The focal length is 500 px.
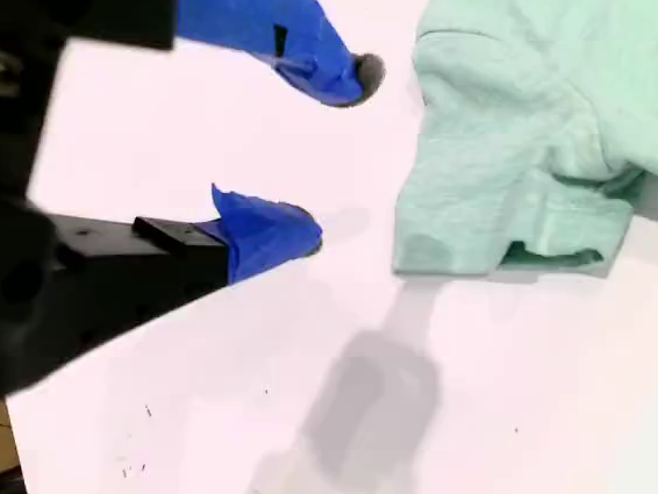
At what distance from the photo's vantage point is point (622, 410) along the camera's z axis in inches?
4.79

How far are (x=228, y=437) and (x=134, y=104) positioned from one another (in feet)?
1.11

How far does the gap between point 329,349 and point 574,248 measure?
0.10 m

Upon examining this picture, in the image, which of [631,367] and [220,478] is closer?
[631,367]

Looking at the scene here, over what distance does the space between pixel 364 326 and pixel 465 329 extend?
44mm

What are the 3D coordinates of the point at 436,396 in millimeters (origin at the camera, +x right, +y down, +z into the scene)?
(34, 52, 158)

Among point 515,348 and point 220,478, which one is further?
point 220,478

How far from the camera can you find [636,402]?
0.12m

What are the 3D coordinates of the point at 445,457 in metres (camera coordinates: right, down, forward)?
(0.034, 0.068, 0.148)

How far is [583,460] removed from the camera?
0.405ft

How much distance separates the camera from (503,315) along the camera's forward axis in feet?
0.50

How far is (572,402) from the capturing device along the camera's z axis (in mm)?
130

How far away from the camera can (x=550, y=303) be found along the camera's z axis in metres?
0.14

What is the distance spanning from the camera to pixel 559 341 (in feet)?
0.46

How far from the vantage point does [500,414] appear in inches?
5.59
